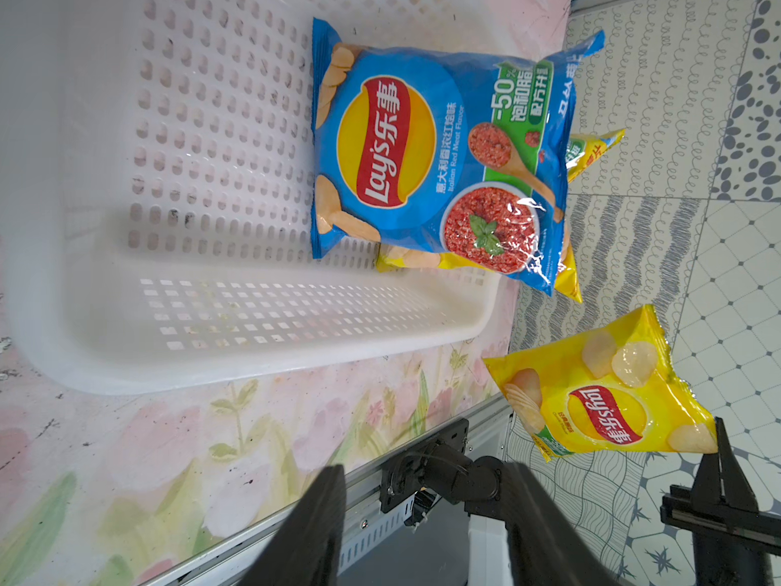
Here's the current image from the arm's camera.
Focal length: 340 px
The end effector reaches the white basket at 149,138 with its fingertips after moving 17.0 cm to the left, 7.2 cm up and 16.5 cm forward.
To center on the yellow chip bag at 594,391, the arm must translate right.
